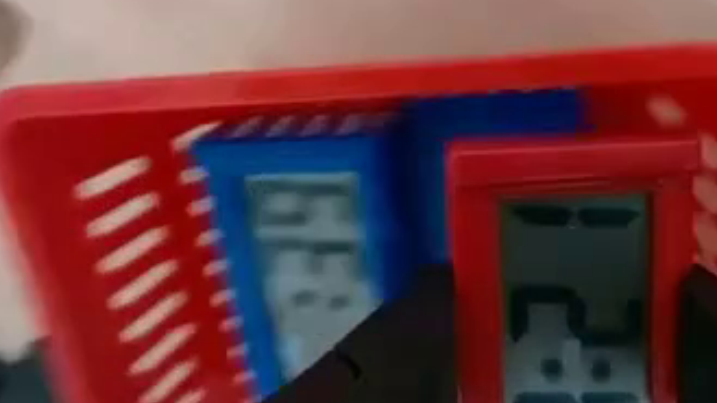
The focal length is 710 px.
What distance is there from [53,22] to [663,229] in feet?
0.475

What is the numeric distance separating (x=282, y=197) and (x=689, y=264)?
0.066 m

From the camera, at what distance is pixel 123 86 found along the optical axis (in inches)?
4.33

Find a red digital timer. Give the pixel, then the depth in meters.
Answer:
[569, 351], 0.092 meters

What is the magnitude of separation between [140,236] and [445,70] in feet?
0.233

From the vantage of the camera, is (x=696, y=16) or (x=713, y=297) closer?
(x=713, y=297)

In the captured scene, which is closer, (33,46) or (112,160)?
(112,160)

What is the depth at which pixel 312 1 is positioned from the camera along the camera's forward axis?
0.506 feet

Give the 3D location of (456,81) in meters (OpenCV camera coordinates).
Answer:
(0.013, -0.016, 0.094)

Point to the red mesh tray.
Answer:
(77, 136)

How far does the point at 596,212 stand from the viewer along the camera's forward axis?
0.089 metres

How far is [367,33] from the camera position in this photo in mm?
154

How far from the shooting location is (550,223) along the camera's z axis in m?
0.090

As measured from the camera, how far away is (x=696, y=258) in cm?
9.6

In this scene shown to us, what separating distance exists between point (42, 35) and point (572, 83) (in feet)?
0.438

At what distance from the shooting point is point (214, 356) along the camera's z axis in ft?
0.510

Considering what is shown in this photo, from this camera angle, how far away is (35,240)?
12.3cm

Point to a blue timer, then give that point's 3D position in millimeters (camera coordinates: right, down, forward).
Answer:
(297,255), at (-10, 9, 125)

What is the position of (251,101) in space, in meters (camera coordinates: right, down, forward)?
(-0.014, -0.014, 0.103)
